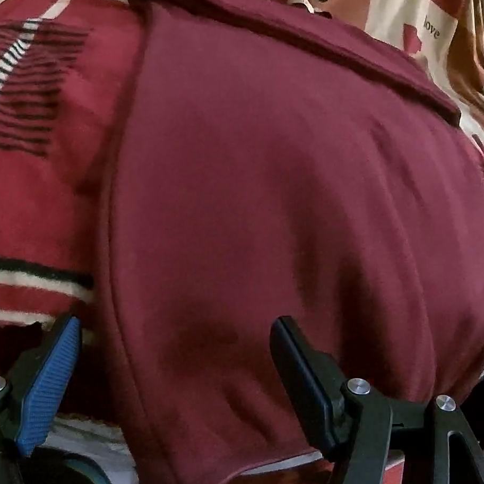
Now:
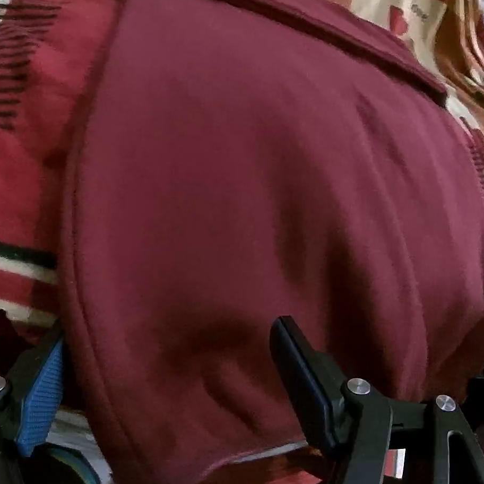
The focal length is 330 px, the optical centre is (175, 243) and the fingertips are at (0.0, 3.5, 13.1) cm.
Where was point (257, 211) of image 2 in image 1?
[274, 237]
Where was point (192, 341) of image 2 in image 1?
[212, 356]
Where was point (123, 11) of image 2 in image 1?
[148, 40]
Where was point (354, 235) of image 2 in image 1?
[364, 259]
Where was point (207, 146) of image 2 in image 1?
[229, 175]
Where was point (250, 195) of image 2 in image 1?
[267, 221]
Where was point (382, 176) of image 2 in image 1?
[393, 199]
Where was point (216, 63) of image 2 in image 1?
[238, 93]
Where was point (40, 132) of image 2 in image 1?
[71, 160]
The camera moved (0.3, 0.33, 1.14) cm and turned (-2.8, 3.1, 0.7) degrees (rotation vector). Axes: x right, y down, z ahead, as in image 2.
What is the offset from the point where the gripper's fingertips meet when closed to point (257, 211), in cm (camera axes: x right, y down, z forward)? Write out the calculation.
In image 1: (274, 237)
Lens distortion: small
Corrected for the turn = (274, 237) rotated by (2.8, -3.1, -0.7) degrees = (255, 220)
Disparity in y = 220 - 211 = 9 px, too small to triangulate
Depth by eye ≈ 13.7 cm
Right of the camera = (x - centre x) · depth / focal length = (257 - 175) · 13.7 / 330 = 3.4 cm
Down from the camera = (y - centre y) · depth / focal length = (211 - 243) · 13.7 / 330 = -1.3 cm
Offset = (right, down, depth) - fingertips = (3.4, -1.3, 13.7) - (0.0, 3.5, 13.1) = (3.4, -4.8, 0.6) cm
Between the fingers? no
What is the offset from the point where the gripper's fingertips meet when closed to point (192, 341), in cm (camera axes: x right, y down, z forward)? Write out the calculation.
In image 1: (212, 356)
Lens distortion: small
Corrected for the turn = (212, 356) rotated by (2.8, -3.1, -0.7) degrees = (195, 337)
Disparity in y = 337 - 341 = -4 px, too small to triangulate
Depth by eye ≈ 11.6 cm
Right of the camera ≈ 0.6 cm
Down from the camera ≈ 3.6 cm
Offset = (right, down, depth) - fingertips = (0.6, 3.6, 11.6) - (0.0, 3.5, 13.1) = (0.6, 0.1, -1.5) cm
Between the fingers? yes
